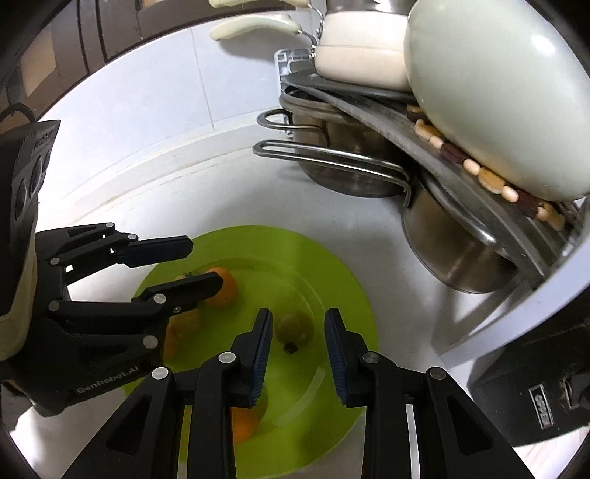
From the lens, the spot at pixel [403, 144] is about 12 cm away.
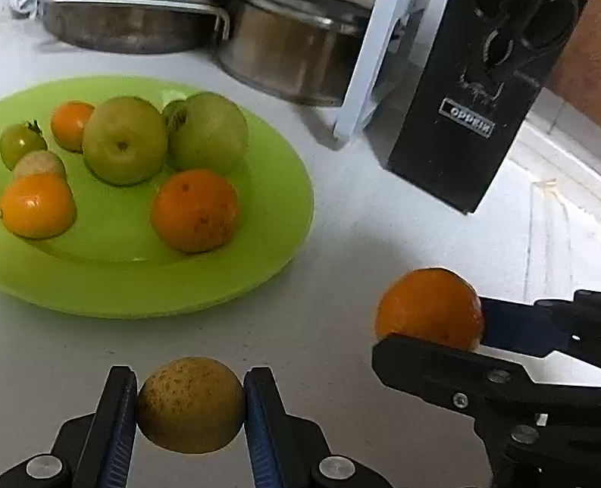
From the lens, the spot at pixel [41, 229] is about 19 cm away.
